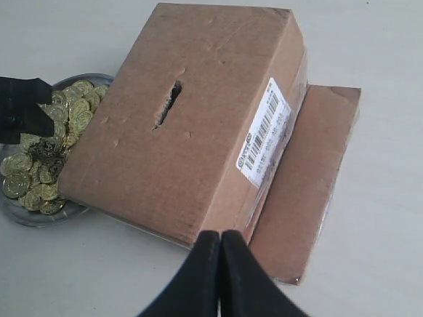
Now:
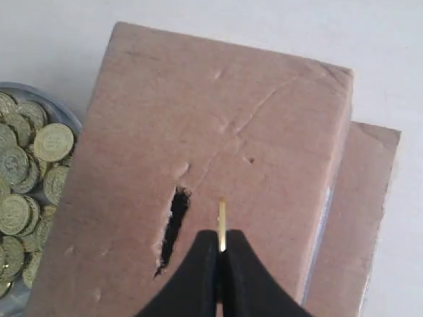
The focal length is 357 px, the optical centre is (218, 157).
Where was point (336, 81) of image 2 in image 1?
[280, 16]
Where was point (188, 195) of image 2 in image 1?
[181, 84]
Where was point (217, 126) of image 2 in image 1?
[206, 47]
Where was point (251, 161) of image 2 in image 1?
[223, 62]
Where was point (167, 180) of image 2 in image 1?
[170, 78]
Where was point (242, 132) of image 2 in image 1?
[220, 48]
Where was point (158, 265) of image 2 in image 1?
[156, 123]
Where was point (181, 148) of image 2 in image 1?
[182, 60]
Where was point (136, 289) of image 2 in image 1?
[140, 138]
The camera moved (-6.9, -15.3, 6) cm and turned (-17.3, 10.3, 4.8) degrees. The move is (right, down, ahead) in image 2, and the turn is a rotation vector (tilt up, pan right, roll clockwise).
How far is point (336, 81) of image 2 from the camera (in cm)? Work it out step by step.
In image 1: (280, 16)
Lens distortion: small
Without the rotation = (280, 16) rotated by (17.3, -10.3, -4.8) degrees = (201, -130)
Disparity in y = -130 - 81 = -211 px
Pixels from centre = -130 - 157 = -287 px
Depth = (focal length × move down - pixels from centre × move ahead) / disparity = (357 × (-15.3) - (-287) × 6) / (-211) = (-5462.1 - (-1722)) / (-211) = -3740.1 / (-211) = 17.7 cm
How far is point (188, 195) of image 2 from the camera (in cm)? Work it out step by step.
In image 1: (181, 84)
Lens distortion: small
Without the rotation = (181, 84) rotated by (17.3, -10.3, -4.8) degrees = (93, -39)
Disparity in y = -39 - 195 = -234 px
Pixels from centre = -39 - 157 = -196 px
Depth = (focal length × move down - pixels from centre × move ahead) / disparity = (357 × (-15.3) - (-196) × 6) / (-234) = (-5462.1 - (-1176)) / (-234) = -4286.1 / (-234) = 18.3 cm
